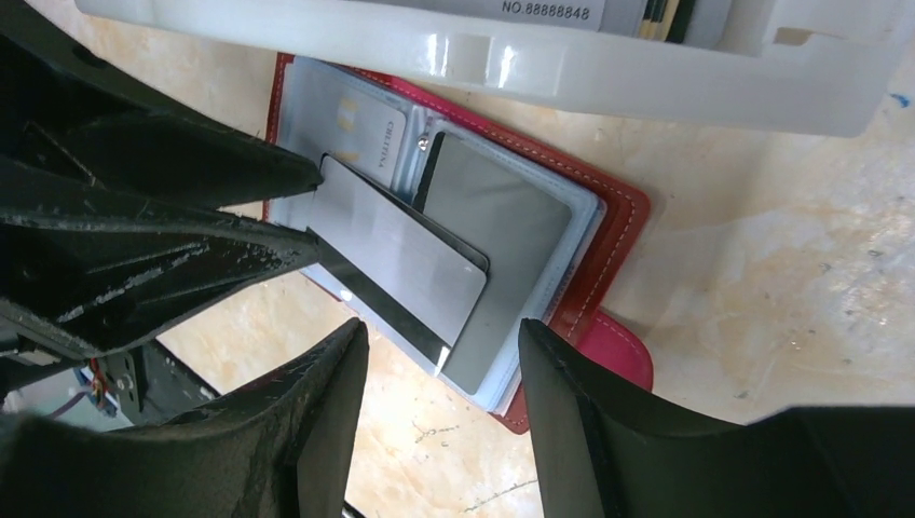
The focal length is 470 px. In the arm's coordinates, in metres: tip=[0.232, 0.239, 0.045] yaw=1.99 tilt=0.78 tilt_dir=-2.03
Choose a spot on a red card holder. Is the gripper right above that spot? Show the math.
Red card holder: at (627, 202)
Going straight down, the gripper lands at: (477, 305)
Gap right in the picture ≈ 0.047 m
Gap up in the picture ≈ 0.041 m
Picture right, in the arm's axes = (cos(yaw), sin(yaw)) = (cos(1.99), sin(1.99)) = (-0.407, 0.913)
Picture up, in the arm's axes = (-sin(yaw), cos(yaw)) = (-0.913, -0.407)
Move = gap right × picture right + gap up × picture up = 0.047 × (-0.407, 0.913) + 0.041 × (-0.913, -0.407) = (-0.057, 0.026) m
Target = tip + move = (0.232, 0.239) + (-0.057, 0.026) = (0.175, 0.265) m
Length of the move = √((-0.057)² + 0.026²) = 0.063 m
Lined up (within 0.02 m)? 0.063 ≥ 0.02, so no
